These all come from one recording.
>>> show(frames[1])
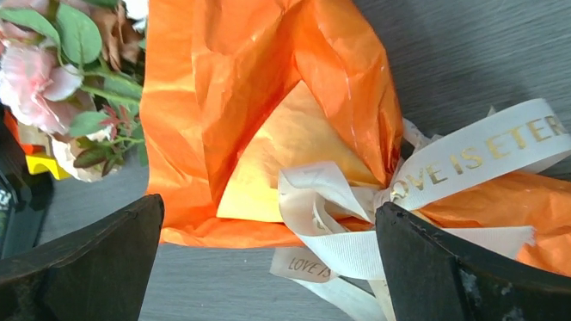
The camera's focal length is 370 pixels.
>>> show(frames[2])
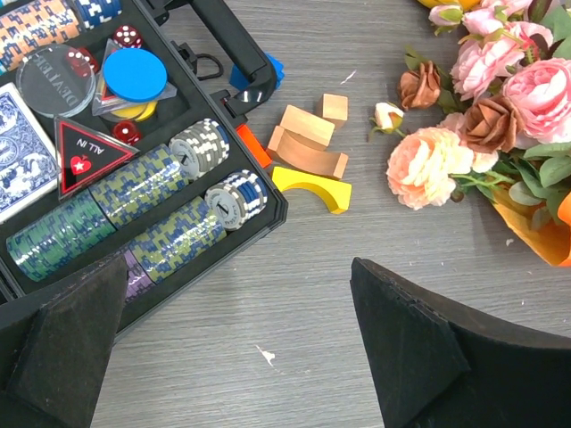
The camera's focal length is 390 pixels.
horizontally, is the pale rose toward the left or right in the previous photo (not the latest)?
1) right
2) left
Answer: 2
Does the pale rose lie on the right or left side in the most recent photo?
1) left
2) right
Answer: 2
